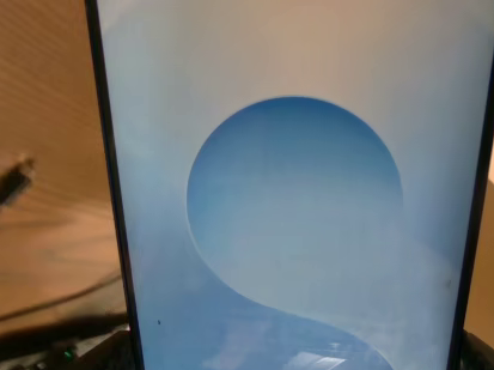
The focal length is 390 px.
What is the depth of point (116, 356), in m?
0.080
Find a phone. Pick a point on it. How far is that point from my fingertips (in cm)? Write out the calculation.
Where the fingertips would meet: pixel (295, 353), depth ≈ 9.5 cm
Phone: pixel (298, 111), depth ≈ 7.7 cm
Ahead = object depth - fingertip depth = 7.7 - 9.5 = -1.8 cm
Right of the fingertips ≈ 0.1 cm
Down from the fingertips ≈ -5.4 cm
Distance = √(ahead² + right² + down²) = √((-1.8)² + 0.1² + (-5.4)²) = 5.7 cm
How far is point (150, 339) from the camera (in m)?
0.091
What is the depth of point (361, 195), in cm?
8.1
